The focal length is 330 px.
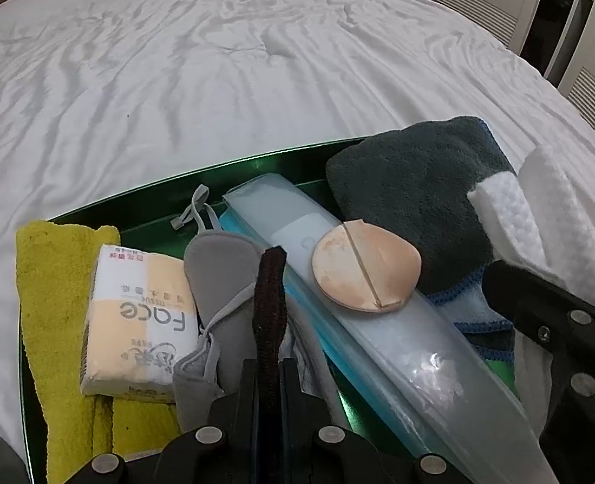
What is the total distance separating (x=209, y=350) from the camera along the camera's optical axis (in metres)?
0.115

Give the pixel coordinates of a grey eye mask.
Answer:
(220, 277)

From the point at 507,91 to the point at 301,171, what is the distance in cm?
35.2

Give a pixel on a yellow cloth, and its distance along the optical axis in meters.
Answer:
(51, 289), 0.134 meters

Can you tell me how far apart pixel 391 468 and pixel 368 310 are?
0.082 m

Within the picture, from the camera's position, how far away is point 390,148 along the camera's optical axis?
0.197m

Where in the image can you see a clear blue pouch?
(392, 353)

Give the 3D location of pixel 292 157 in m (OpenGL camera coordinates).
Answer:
(-0.002, 0.055, -0.210)

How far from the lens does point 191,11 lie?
429 mm

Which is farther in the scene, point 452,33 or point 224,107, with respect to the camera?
point 452,33

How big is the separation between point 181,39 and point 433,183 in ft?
1.210

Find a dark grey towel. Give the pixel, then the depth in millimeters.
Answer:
[414,180], 182 millimeters

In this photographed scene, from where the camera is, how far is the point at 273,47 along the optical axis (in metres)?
0.345

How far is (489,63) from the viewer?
39.3cm

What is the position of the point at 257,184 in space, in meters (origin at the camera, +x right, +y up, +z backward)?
(-0.024, 0.036, -0.203)

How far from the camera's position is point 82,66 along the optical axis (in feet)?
1.065

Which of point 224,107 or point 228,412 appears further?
point 224,107

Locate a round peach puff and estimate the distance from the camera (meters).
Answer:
[363, 272], 0.153 meters

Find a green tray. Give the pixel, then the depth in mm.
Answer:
[133,202], 187 mm

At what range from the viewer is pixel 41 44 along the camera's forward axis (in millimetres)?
403

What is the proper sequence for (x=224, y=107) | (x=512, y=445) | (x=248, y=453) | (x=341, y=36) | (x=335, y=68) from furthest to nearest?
(x=341, y=36) → (x=335, y=68) → (x=224, y=107) → (x=512, y=445) → (x=248, y=453)

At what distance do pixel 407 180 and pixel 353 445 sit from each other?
152mm

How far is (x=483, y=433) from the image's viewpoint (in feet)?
0.365
